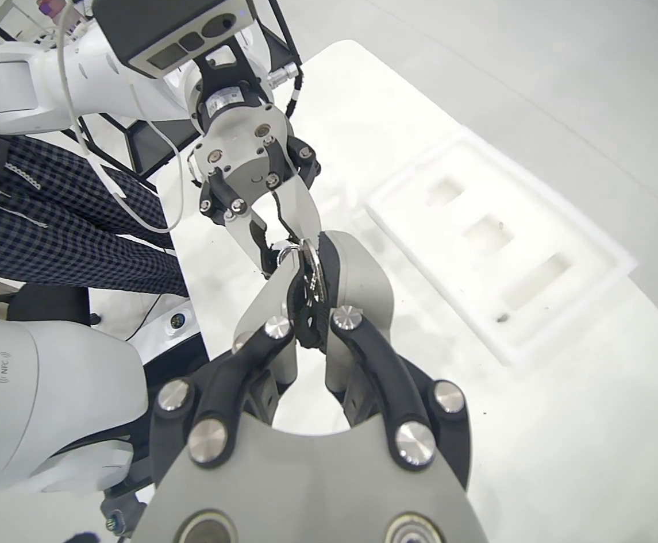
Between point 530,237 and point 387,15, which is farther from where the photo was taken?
point 387,15

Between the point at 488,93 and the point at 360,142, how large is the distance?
1009mm

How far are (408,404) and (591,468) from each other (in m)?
0.43

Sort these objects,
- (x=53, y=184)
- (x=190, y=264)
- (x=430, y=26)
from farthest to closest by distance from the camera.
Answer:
(x=430, y=26) > (x=53, y=184) > (x=190, y=264)

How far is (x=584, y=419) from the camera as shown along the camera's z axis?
0.33 m

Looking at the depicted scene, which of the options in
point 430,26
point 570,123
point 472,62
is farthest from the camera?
point 430,26

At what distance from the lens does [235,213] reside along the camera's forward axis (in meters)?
0.17

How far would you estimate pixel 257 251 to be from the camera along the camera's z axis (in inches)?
6.68

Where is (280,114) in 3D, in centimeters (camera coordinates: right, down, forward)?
(-3.7, -11.3, 19.0)

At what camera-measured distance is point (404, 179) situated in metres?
0.44

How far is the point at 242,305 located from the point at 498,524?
0.47m

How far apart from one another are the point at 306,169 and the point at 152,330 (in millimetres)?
898

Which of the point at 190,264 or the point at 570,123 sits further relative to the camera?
the point at 570,123

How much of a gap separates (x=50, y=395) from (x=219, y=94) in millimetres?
419

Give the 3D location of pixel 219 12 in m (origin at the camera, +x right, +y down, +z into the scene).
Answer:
(-0.050, -0.117, 0.110)

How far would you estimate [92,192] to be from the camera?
69.4 cm

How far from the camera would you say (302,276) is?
11.1cm

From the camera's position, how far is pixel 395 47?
1.33m

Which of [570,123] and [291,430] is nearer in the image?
[291,430]

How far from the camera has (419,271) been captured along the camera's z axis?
429 millimetres

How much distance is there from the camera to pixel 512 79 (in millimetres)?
1097

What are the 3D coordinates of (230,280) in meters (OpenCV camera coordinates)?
(-0.191, 0.019, 0.518)

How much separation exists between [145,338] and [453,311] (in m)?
0.91
